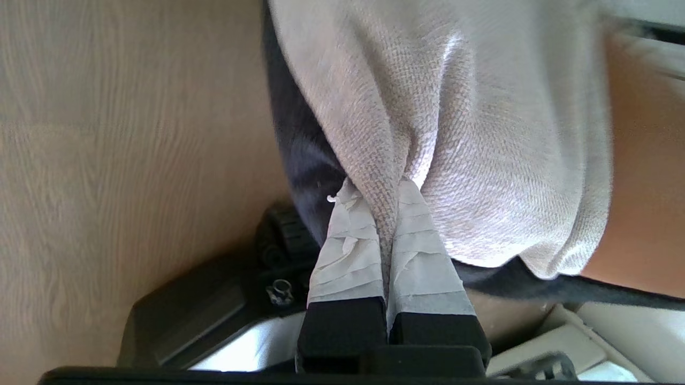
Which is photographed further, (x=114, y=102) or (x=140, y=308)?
(x=140, y=308)

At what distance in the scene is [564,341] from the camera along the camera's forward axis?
2205 millimetres

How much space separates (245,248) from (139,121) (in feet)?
0.955

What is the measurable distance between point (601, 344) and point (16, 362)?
2.861 metres

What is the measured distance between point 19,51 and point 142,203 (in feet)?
0.716

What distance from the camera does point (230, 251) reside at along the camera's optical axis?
633 mm

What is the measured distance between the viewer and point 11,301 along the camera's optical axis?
468mm

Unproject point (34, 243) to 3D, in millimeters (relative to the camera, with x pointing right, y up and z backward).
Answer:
(-403, -61, -449)

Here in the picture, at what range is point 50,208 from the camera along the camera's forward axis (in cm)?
43.8

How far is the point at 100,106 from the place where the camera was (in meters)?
0.414

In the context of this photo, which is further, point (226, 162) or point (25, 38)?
point (226, 162)

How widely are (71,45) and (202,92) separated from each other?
0.466 ft

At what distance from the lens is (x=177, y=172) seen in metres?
0.506

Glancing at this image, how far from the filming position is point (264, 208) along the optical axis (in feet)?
2.054

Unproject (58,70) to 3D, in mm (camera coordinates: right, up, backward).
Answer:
(-312, 138, -377)

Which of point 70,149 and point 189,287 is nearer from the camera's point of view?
point 70,149

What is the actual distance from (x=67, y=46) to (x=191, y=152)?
0.181m

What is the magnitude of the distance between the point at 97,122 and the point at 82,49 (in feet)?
0.270

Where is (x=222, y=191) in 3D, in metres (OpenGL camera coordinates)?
(-0.197, 0.008, -0.562)

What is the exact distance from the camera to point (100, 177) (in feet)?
1.483

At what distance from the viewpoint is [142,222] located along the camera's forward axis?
20.16 inches
